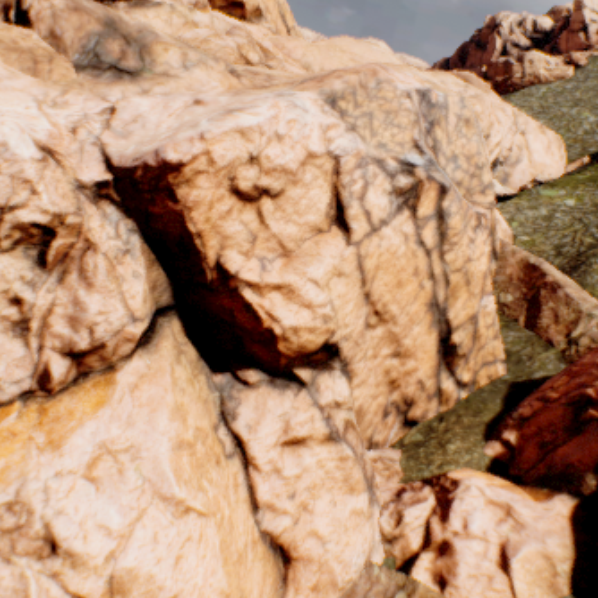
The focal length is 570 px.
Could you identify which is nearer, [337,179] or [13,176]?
[13,176]

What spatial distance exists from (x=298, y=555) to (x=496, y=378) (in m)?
14.6

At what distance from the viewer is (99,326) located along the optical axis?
60.1 feet

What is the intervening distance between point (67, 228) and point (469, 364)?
18938 mm

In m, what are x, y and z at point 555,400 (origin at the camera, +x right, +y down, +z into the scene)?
(10.84, 4.14, 24.58)

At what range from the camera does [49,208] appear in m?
17.9

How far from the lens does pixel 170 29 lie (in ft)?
101

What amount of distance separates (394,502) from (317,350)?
630cm

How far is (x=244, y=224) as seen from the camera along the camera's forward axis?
19.5 metres

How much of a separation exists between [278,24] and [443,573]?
1644 inches

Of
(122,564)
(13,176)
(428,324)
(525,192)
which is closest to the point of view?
(122,564)

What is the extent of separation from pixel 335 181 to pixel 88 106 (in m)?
10.7

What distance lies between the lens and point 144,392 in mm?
18746

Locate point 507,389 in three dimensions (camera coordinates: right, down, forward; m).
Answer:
(10.16, 4.25, 28.35)

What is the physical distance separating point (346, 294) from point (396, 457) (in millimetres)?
8325

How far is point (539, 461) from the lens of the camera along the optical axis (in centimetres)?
2308

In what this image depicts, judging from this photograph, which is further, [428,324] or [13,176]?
[428,324]

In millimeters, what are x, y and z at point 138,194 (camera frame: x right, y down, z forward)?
(-5394, -3602, 19117)

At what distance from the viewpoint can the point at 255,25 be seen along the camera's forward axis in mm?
41748

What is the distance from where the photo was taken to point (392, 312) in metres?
23.1

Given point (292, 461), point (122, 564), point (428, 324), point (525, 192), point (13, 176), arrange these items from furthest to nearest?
point (525, 192) > point (428, 324) > point (292, 461) > point (13, 176) > point (122, 564)

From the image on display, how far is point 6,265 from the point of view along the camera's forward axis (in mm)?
17899
